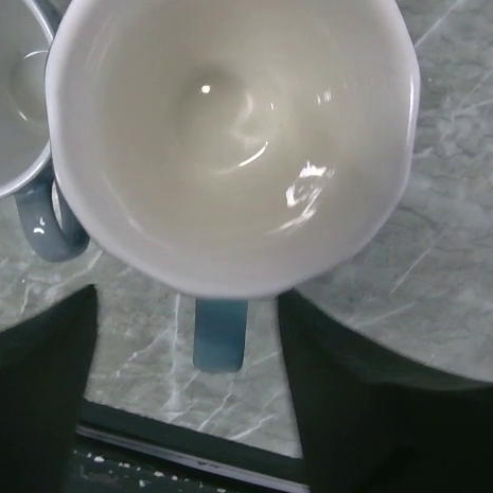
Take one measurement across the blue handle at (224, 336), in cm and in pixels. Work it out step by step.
True size ≈ 1.5 cm
Endpoints: (194, 335), (245, 337)
Size in the image = √((245 - 194)² + (337 - 335)²) = 51 px
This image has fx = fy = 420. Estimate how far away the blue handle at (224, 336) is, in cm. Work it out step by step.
Depth = focal length · true size / size in the image = 420 · 1.5 / 51 = 12.4 cm
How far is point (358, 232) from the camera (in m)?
0.098
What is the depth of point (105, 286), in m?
0.226
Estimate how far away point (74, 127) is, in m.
0.095
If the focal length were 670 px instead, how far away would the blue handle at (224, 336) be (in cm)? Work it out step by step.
Depth = focal length · true size / size in the image = 670 · 1.5 / 51 = 19.7 cm
